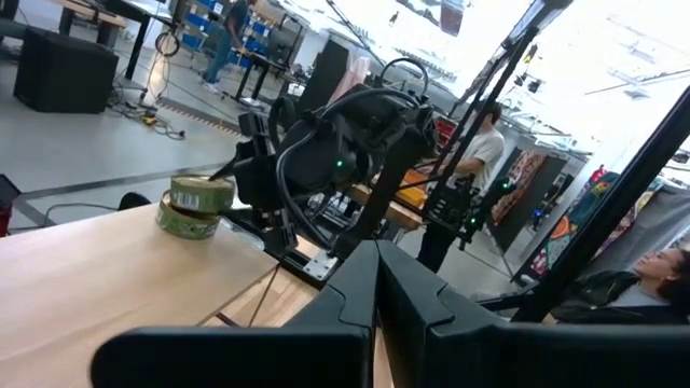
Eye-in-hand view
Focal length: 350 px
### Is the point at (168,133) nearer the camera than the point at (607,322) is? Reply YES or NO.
NO

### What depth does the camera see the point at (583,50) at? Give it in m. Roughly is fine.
4.1

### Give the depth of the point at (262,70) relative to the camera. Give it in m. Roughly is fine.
5.1

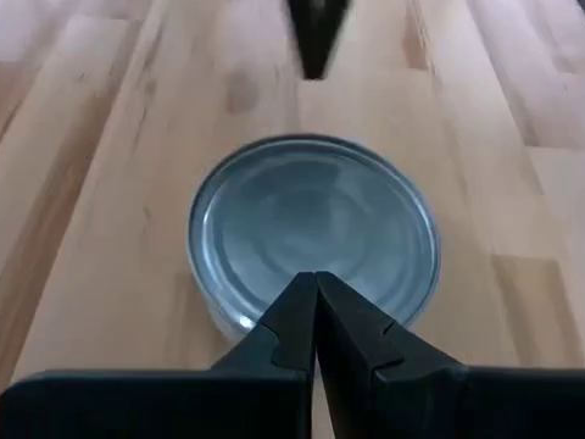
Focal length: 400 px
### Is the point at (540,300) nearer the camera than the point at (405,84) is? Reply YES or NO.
YES

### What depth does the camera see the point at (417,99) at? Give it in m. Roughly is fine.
0.2

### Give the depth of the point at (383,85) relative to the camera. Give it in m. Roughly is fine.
0.2

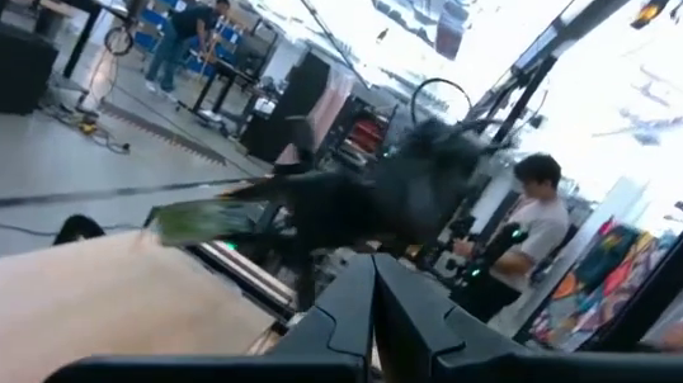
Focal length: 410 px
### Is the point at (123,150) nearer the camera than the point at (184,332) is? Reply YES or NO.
NO

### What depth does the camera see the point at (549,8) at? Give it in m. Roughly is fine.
3.6

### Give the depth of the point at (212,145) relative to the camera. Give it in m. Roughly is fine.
4.9

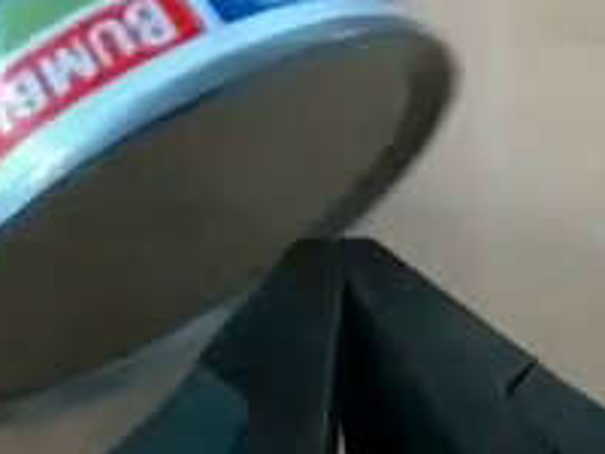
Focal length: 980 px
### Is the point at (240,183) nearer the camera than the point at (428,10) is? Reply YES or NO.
YES

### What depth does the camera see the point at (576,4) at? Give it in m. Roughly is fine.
0.2

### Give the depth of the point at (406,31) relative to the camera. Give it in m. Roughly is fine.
0.1

